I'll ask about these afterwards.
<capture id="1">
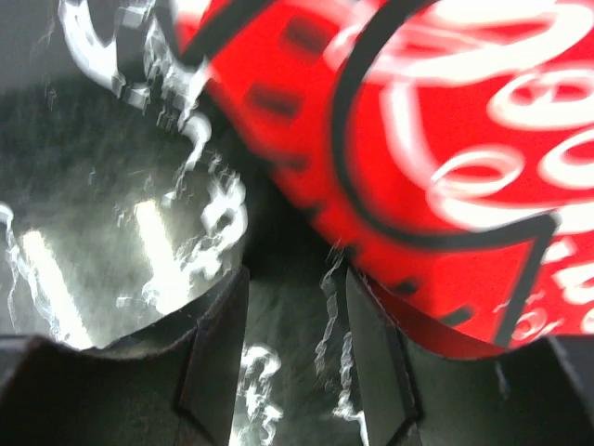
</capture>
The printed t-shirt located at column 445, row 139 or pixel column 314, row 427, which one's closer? The printed t-shirt located at column 445, row 139
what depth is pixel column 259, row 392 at 17.6 centimetres
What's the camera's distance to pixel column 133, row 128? 13.4 centimetres
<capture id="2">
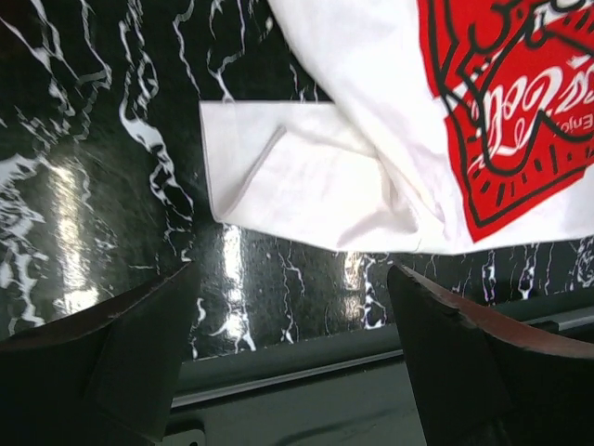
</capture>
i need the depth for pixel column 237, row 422 30.9 centimetres
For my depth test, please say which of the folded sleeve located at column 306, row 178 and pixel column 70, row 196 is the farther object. The folded sleeve located at column 306, row 178
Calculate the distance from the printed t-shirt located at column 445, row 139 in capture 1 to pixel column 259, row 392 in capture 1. 14.2 centimetres
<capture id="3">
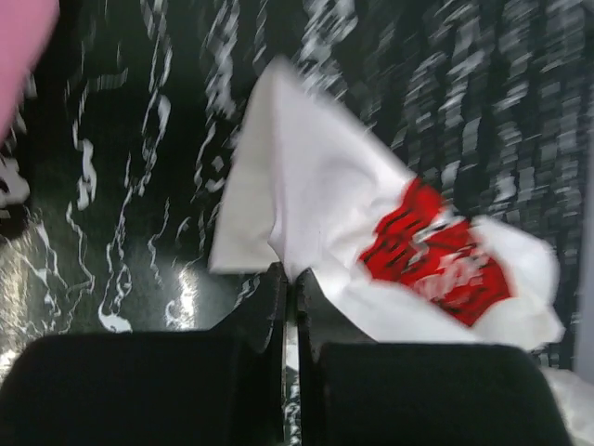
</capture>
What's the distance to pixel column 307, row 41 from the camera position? 38.2 centimetres
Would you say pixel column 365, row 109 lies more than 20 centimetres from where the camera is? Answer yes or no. Yes
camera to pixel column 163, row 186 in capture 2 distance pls 25.7 centimetres
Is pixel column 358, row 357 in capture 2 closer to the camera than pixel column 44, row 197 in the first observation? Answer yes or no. No
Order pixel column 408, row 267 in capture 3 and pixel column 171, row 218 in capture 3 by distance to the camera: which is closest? Pixel column 171, row 218 in capture 3
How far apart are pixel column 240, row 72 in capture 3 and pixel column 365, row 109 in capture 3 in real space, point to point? 15.3 centimetres
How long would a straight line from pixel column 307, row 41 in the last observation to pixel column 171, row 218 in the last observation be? 23.3 centimetres
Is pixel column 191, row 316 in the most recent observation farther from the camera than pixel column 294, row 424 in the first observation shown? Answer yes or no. Yes
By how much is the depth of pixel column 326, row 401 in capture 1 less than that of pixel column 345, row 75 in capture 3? 22.8 centimetres
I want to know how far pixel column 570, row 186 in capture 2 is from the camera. 40.6 centimetres
